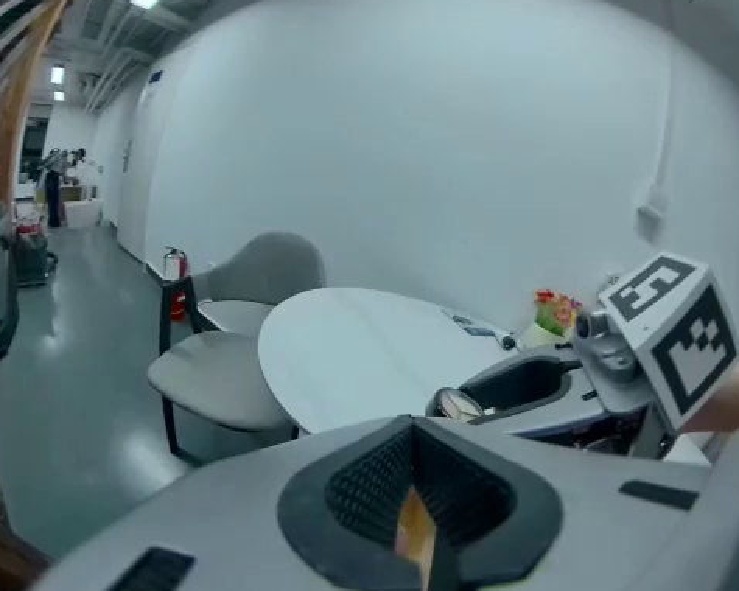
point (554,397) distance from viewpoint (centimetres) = 11.2
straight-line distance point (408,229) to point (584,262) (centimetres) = 57.5
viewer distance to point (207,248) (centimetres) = 125.0
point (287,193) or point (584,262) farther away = point (287,193)
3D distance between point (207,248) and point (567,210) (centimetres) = 168.2
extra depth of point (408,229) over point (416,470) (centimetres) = 66.1
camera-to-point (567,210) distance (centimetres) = 53.0
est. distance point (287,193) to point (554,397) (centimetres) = 107.1
